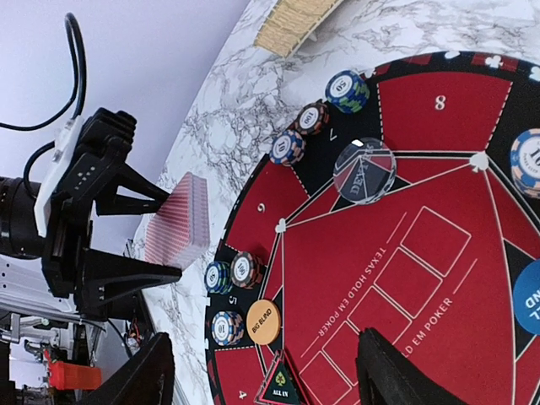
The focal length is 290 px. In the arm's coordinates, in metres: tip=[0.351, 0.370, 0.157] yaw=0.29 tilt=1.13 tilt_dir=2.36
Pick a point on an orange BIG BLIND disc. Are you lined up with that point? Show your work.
Orange BIG BLIND disc: at (262, 321)
Where the gripper would land if it went straight down: (404, 329)
Gap right in the image ≈ -0.148 m
Gap up in the image ≈ 0.019 m
Image right, in the arm's axes = (cos(yaw), sin(yaw)) = (cos(0.29), sin(0.29)) = (0.958, 0.286)
Image up, in the arm's axes = (-sin(yaw), cos(yaw)) = (-0.286, 0.958)
Move = gap right * image right + gap up * image up = -0.148 * (0.958, 0.286) + 0.019 * (-0.286, 0.958) = (-0.147, -0.024) m
Target = tip + move = (0.351, 0.370) + (-0.147, -0.024) = (0.204, 0.346) m
Length of the move = sqrt((-0.147)^2 + (-0.024)^2) = 0.149 m
Lined up (within 0.02 m)? 0.149 >= 0.02, so no
